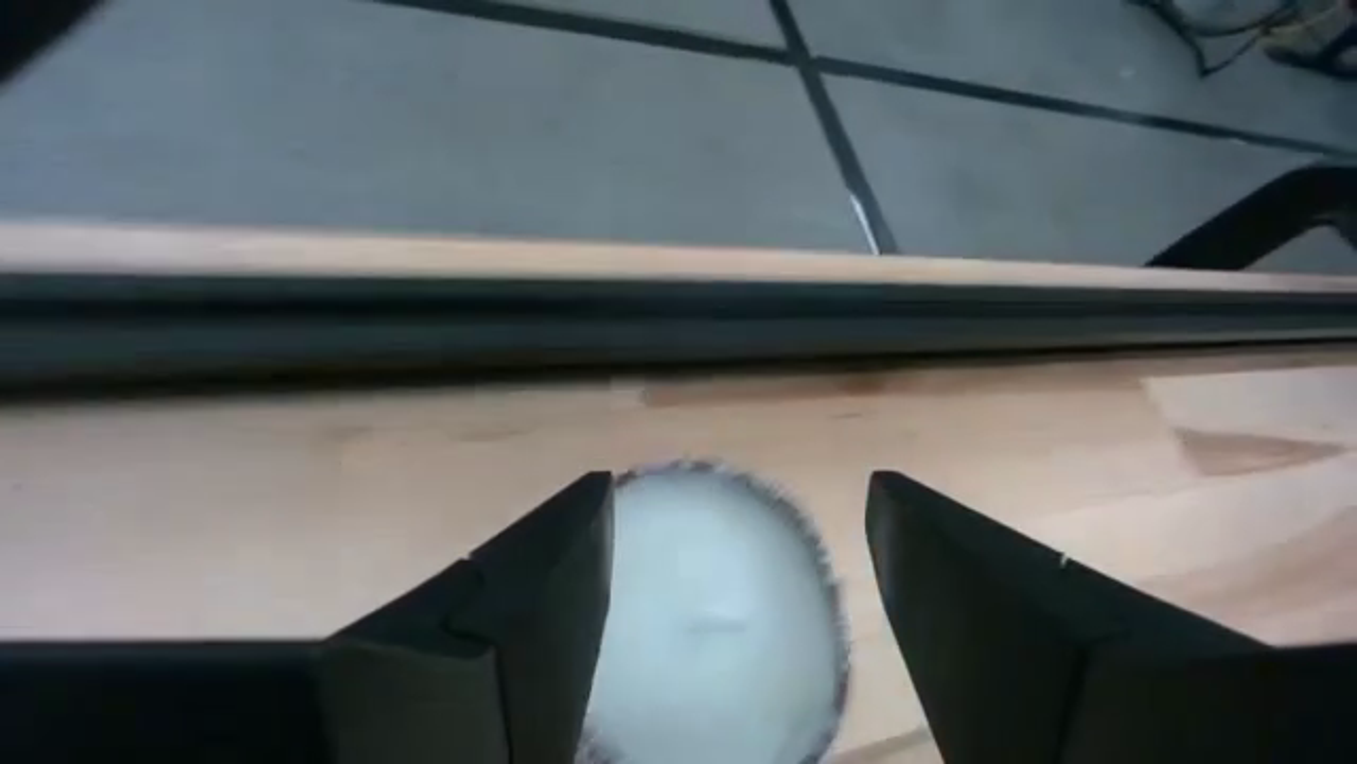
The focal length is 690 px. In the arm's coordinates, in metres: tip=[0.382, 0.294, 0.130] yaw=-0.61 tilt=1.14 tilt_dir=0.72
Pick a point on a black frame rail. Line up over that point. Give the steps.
Black frame rail: pixel (639, 323)
Where the gripper would land: (672, 579)
Gap right in the image ≈ -0.007 m
Gap up in the image ≈ 0.072 m
Image right, in the arm's axes = (cos(yaw), sin(yaw)) = (cos(-0.61), sin(-0.61)) = (0.820, -0.573)
Image up, in the arm's axes = (-sin(yaw), cos(yaw)) = (0.573, 0.820)
Move = gap right × image right + gap up × image up = -0.007 × (0.820, -0.573) + 0.072 × (0.573, 0.820) = (0.036, 0.063) m
New position = tip + move = (0.382, 0.294) + (0.036, 0.063) = (0.418, 0.357) m
Distance to move = √(0.036² + 0.063²) = 0.073 m
Lined up already (within 0.02 m)? 0.073 ≥ 0.02, so no
